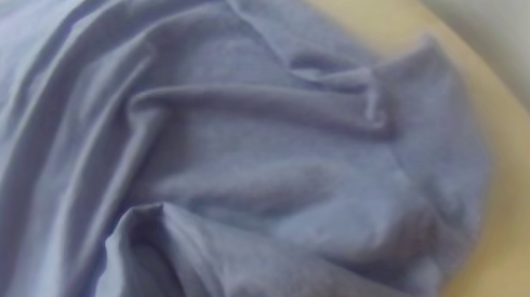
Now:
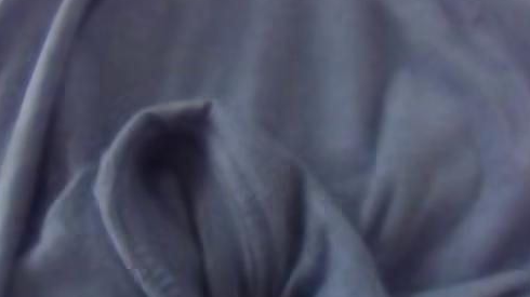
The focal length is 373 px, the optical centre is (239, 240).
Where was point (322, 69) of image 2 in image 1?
[226, 105]
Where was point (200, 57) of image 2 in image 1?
[163, 110]
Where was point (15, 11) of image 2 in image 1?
[48, 92]
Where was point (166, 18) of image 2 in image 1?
[141, 91]
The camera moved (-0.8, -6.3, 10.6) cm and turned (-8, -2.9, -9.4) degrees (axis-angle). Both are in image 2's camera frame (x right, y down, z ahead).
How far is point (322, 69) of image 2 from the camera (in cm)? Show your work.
Match in image 1: (226, 105)
Lens distortion: too large to triangulate
Depth by eye ≈ 11.9 cm
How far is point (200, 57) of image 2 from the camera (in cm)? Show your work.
Match in image 1: (163, 110)
Lens distortion: too large to triangulate
Depth by eye ≈ 12.3 cm
